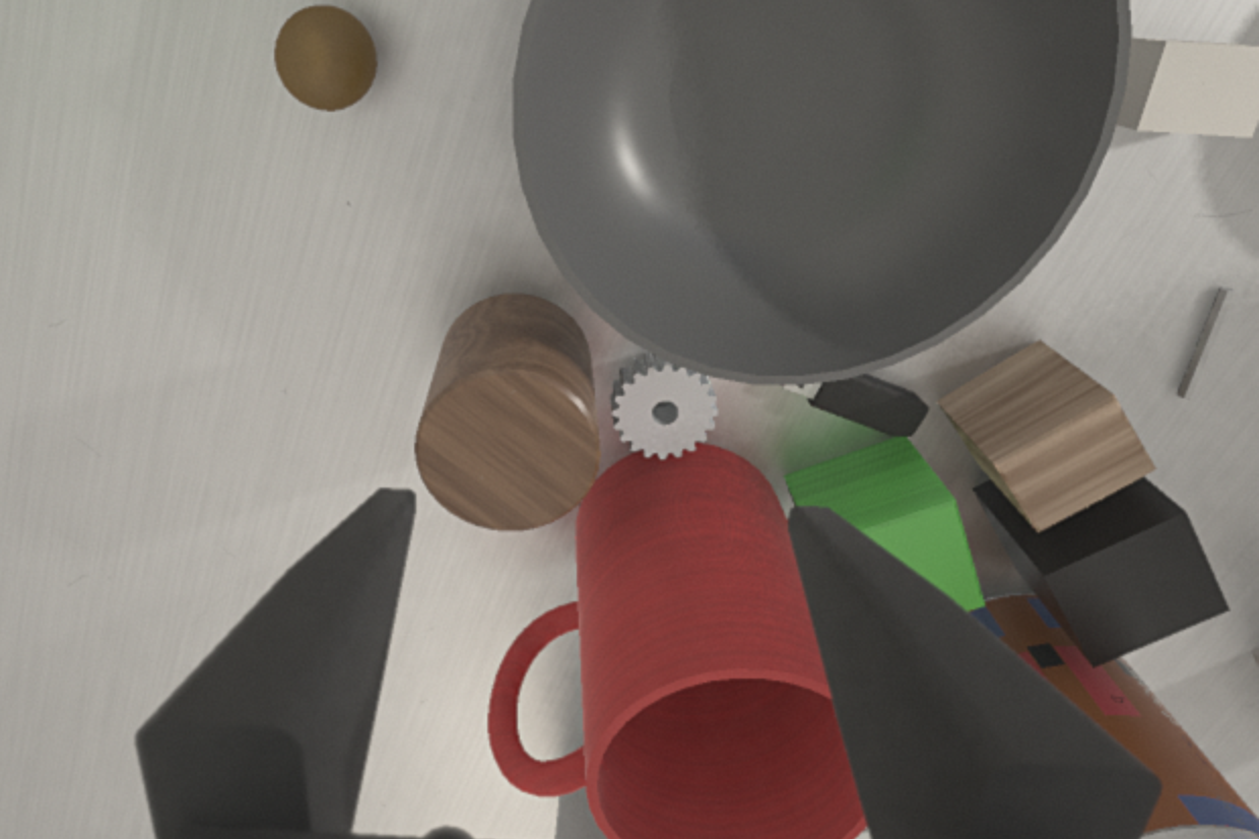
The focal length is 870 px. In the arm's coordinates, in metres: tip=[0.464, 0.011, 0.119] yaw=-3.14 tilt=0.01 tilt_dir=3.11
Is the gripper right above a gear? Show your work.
Gear: pixel (669, 419)
Where the gripper would land: (581, 295)
Gap right in the picture ≈ 0.035 m
Gap up in the picture ≈ -0.059 m
Picture right, in the arm's axes = (cos(yaw), sin(yaw)) = (cos(-3.14), sin(-3.14)) = (-1.000, -0.002)
Picture up, in the arm's axes = (-sin(yaw), cos(yaw)) = (0.002, -1.000)
Move = gap right * picture right + gap up * picture up = 0.035 * (-1.000, -0.002) + (-0.059) * (0.002, -1.000) = (-0.035, 0.059) m
Target = tip + move = (0.464, 0.011) + (-0.035, 0.059) = (0.429, 0.070) m
Length of the move = sqrt((-0.035)^2 + 0.059^2) = 0.069 m
Lined up (within 0.02 m)? 0.069 >= 0.02, so no
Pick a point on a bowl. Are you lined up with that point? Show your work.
Bowl: pixel (819, 84)
Where the gripper would land: (581, 295)
Gap right in the picture ≈ 0.070 m
Gap up in the picture ≈ 0.053 m
Picture right, in the arm's axes = (cos(yaw), sin(yaw)) = (cos(-3.14), sin(-3.14)) = (-1.000, -0.002)
Picture up, in the arm's axes = (-sin(yaw), cos(yaw)) = (0.002, -1.000)
Move = gap right * picture right + gap up * picture up = 0.070 * (-1.000, -0.002) + 0.053 * (0.002, -1.000) = (-0.070, -0.053) m
Target = tip + move = (0.464, 0.011) + (-0.070, -0.053) = (0.394, -0.042) m
Length of the move = sqrt((-0.070)^2 + (-0.053)^2) = 0.088 m
Lined up (within 0.02 m)? 0.088 >= 0.02, so no
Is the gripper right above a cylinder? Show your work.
Cylinder: pixel (510, 415)
Where the gripper would land: (581, 295)
Gap right in the picture ≈ -0.019 m
Gap up in the picture ≈ -0.031 m
Picture right, in the arm's axes = (cos(yaw), sin(yaw)) = (cos(-3.14), sin(-3.14)) = (-1.000, -0.002)
Picture up, in the arm's axes = (-sin(yaw), cos(yaw)) = (0.002, -1.000)
Move = gap right * picture right + gap up * picture up = -0.019 * (-1.000, -0.002) + (-0.031) * (0.002, -1.000) = (0.019, 0.031) m
Target = tip + move = (0.464, 0.011) + (0.019, 0.031) = (0.483, 0.042) m
Length of the move = sqrt(0.019^2 + 0.031^2) = 0.036 m
Lined up (within 0.02 m)? 0.036 >= 0.02, so no
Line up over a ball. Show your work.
Ball: pixel (325, 57)
Where the gripper would land: (581, 295)
Gap right in the picture ≈ -0.073 m
Gap up in the picture ≈ 0.058 m
Picture right, in the arm's axes = (cos(yaw), sin(yaw)) = (cos(-3.14), sin(-3.14)) = (-1.000, -0.002)
Picture up, in the arm's axes = (-sin(yaw), cos(yaw)) = (0.002, -1.000)
Move = gap right * picture right + gap up * picture up = -0.073 * (-1.000, -0.002) + 0.058 * (0.002, -1.000) = (0.073, -0.058) m
Target = tip + move = (0.464, 0.011) + (0.073, -0.058) = (0.537, -0.047) m
Length of the move = sqrt(0.073^2 + (-0.058)^2) = 0.093 m
Already lined up (within 0.02 m)? 0.093 >= 0.02, so no
